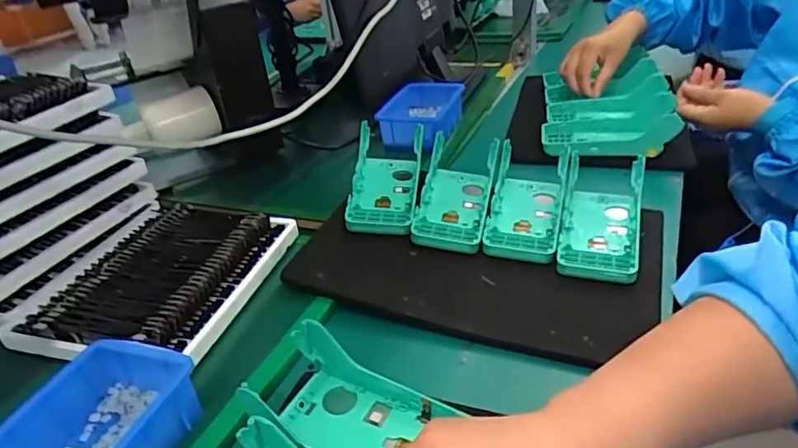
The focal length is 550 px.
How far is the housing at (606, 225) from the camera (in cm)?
56.8
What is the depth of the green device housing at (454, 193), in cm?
61.6
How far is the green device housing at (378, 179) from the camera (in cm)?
64.0
